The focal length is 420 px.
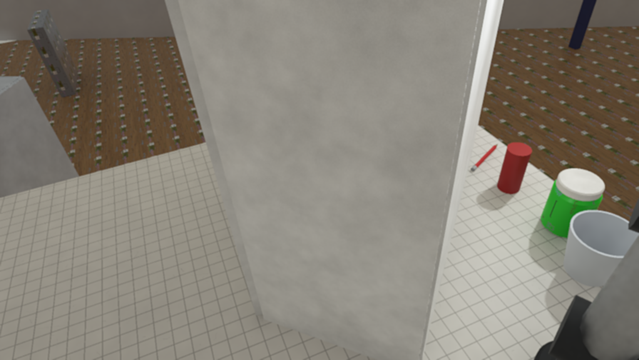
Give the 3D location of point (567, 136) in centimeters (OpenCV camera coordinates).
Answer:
(141.9, -24.7, 241.5)

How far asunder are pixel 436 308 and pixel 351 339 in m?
0.14

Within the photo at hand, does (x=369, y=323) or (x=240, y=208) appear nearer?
(x=240, y=208)

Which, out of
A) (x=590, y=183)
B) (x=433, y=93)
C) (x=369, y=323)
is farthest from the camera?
(x=590, y=183)

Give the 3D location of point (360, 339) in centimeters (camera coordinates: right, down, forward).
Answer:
(5.2, 20.3, 53.6)

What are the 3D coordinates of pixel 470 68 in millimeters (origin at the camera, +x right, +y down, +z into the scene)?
(99, -73, 276)

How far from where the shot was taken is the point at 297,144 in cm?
36.9

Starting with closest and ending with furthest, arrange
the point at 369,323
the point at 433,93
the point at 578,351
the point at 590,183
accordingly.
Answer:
the point at 433,93 → the point at 578,351 → the point at 369,323 → the point at 590,183

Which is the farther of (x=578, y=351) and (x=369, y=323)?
(x=369, y=323)

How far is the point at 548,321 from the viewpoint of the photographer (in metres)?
0.58

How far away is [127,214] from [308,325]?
0.44 metres

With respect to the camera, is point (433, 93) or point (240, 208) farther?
point (240, 208)

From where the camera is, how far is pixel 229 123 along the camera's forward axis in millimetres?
386

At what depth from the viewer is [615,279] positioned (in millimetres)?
340

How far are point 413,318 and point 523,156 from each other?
401 mm

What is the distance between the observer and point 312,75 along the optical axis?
31.9 centimetres

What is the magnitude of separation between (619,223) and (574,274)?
0.314ft

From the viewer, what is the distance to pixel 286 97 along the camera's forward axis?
34.2 centimetres

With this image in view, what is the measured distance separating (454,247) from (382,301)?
269 mm

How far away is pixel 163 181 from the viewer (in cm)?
87.0

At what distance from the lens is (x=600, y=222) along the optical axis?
622 mm

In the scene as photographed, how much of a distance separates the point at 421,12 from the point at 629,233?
53.5 cm

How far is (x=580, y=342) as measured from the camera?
0.42 meters
